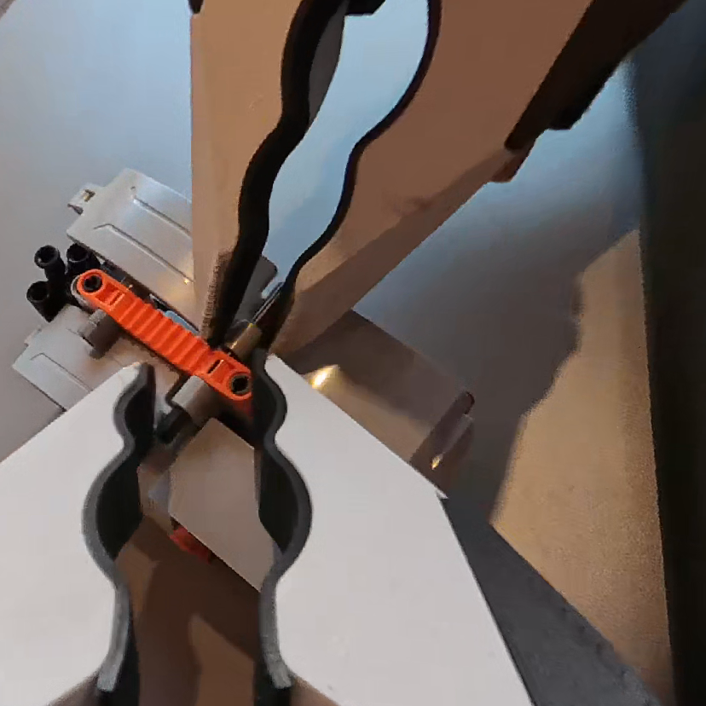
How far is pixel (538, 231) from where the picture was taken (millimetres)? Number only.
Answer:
238
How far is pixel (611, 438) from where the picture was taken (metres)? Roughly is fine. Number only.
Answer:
0.21
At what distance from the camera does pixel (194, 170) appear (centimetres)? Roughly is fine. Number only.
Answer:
15
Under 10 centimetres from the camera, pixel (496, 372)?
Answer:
No.
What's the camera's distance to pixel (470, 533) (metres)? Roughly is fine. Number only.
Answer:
0.09
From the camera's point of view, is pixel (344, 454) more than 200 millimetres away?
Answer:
No.
